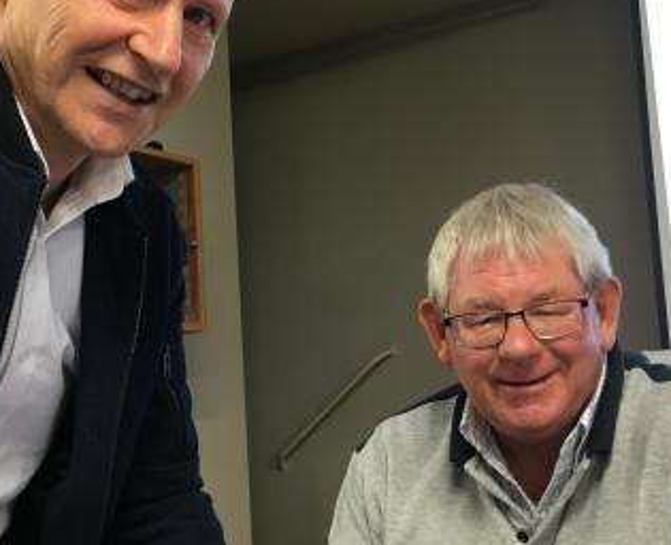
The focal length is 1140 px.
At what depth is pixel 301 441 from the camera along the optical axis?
476 cm

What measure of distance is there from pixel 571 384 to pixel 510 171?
9.78 ft

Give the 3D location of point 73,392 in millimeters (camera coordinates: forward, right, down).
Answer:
(1030, -241, 110)

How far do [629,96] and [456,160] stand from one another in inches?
28.3

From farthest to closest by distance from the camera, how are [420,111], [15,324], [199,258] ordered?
[420,111] > [199,258] > [15,324]

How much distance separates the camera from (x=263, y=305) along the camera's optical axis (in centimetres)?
499

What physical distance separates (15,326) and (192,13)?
0.31 m

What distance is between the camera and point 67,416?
103 centimetres

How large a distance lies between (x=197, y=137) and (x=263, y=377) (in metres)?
1.41

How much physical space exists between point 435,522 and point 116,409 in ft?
1.99

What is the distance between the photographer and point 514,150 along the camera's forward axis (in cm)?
440

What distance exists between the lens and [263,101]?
5111 mm

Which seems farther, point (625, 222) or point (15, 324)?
point (625, 222)

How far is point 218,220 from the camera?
3.98m

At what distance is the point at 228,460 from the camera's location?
3.86m

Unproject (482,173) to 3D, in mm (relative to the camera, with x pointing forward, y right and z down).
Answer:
(4472, 569, -384)

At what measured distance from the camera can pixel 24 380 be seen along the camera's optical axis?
38.0 inches

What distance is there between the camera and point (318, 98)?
195 inches

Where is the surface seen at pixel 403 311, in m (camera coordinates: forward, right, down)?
(4.60, 0.27, 0.16)

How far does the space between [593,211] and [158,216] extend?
323 cm

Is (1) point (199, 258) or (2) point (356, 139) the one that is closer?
(1) point (199, 258)

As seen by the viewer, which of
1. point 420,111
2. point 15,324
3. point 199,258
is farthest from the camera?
point 420,111

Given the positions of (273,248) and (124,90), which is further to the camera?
(273,248)
